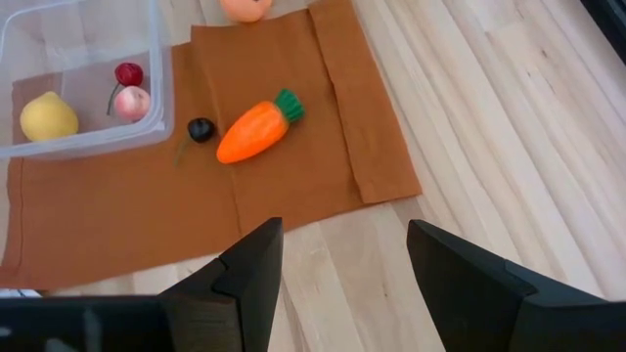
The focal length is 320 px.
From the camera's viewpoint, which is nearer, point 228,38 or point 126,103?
point 126,103

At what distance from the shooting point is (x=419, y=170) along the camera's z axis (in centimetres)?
30.5

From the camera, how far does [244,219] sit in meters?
0.300

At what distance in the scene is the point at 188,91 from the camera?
335mm

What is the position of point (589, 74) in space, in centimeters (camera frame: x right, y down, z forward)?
(28.2, -10.5, 31.9)

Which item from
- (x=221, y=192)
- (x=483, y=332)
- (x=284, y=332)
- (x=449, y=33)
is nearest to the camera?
(x=483, y=332)

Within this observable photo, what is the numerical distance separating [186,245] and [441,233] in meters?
0.260

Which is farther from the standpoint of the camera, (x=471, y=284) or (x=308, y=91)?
(x=308, y=91)

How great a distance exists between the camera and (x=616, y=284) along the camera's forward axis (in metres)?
0.270

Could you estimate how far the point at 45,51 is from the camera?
1.192ft

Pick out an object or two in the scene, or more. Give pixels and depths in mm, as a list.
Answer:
- brown mat (284, 186): 306 mm
- small dark cherry (201, 127): 304 mm

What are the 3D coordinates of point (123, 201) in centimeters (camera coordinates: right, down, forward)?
(-18.4, 2.3, 31.1)

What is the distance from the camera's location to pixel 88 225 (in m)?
0.307

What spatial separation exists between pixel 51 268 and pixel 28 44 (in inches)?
9.86

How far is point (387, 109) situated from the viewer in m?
0.315

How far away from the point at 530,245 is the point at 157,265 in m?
0.340

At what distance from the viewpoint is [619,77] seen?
0.316m

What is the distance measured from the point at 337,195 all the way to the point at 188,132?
16.5cm
